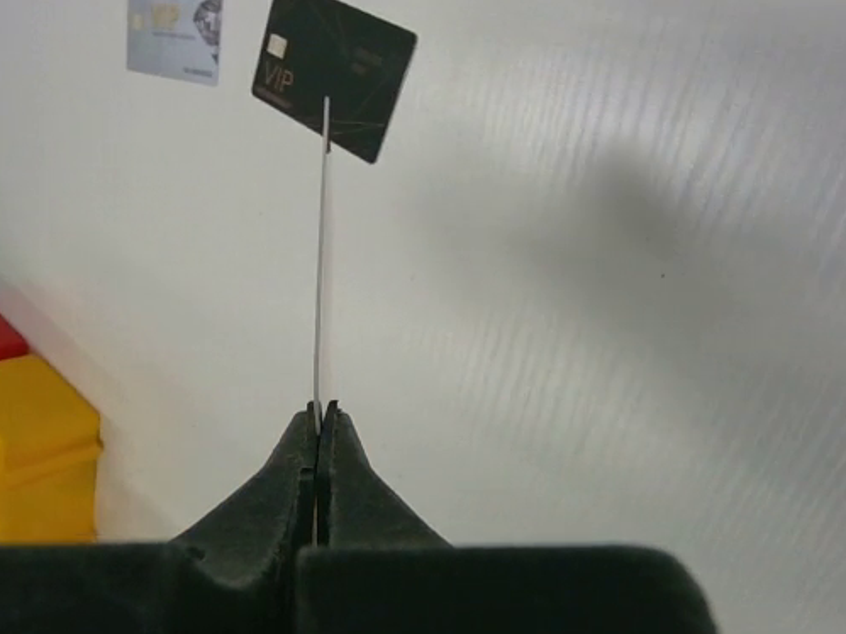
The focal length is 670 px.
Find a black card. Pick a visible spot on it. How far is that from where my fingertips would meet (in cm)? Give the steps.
Where the fingertips would meet: pixel (324, 424), depth ≈ 14.9 cm
Black card: pixel (333, 68), depth ≈ 28.5 cm
Ahead = object depth - fingertip depth = 28.5 - 14.9 = 13.6 cm
Right of the fingertips ≈ -0.2 cm
Down from the fingertips ≈ -13.4 cm
Straight-line distance = sqrt(ahead^2 + right^2 + down^2) = sqrt(13.6^2 + (-0.2)^2 + (-13.4)^2) = 19.1 cm
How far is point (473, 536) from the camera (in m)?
0.281
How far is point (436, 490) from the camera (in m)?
0.290
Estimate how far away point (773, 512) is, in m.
0.202
